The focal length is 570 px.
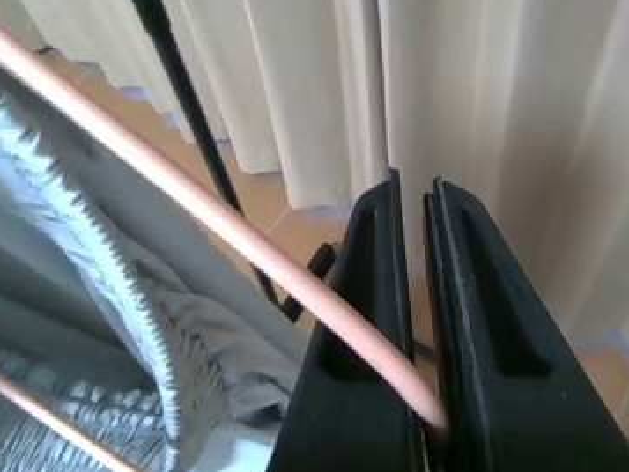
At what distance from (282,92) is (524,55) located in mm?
390

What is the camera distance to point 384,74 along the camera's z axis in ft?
2.593

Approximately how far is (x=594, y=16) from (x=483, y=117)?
9.95 inches

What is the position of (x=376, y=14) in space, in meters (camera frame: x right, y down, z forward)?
(0.080, -0.284, 0.726)

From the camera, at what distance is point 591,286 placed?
3.127 feet

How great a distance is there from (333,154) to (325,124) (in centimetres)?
7.8

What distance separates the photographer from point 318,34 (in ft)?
2.501

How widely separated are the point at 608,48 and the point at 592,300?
0.561 metres

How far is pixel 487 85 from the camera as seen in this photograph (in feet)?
2.393

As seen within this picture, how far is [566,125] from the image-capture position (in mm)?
667

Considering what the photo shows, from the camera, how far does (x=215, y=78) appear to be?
39.38 inches

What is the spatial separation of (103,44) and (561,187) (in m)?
0.941

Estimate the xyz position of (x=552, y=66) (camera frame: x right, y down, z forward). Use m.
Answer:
(0.270, -0.193, 0.621)

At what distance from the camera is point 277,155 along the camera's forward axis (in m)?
1.212

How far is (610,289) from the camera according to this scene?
36.23 inches

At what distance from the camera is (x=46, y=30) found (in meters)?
1.236

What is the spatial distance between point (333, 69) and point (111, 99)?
0.774m

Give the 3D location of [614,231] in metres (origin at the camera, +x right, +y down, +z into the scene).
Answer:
(0.450, -0.006, 0.818)
